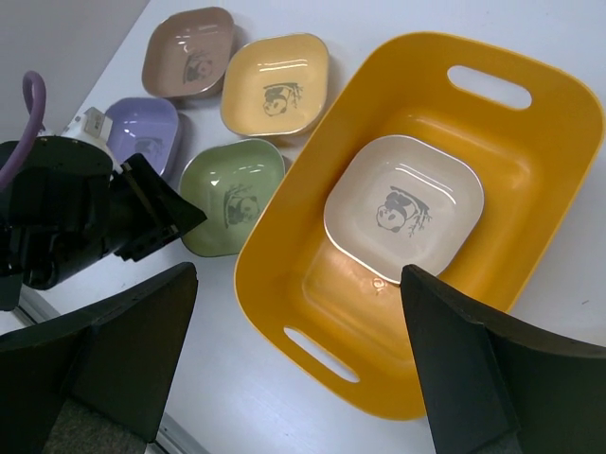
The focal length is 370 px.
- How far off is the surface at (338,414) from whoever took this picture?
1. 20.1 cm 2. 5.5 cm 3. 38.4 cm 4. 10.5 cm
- 3.
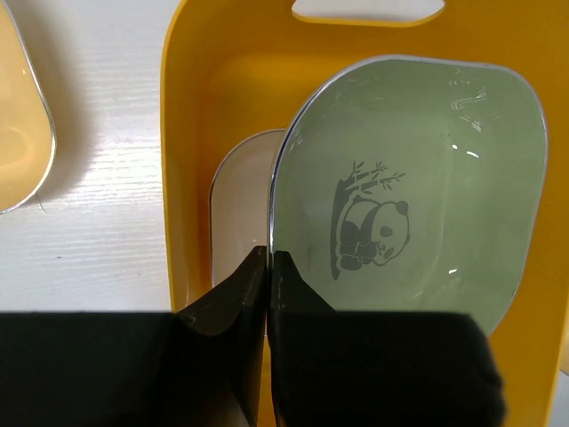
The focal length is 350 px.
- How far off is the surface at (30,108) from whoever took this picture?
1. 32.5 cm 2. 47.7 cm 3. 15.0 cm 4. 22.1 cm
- 4.
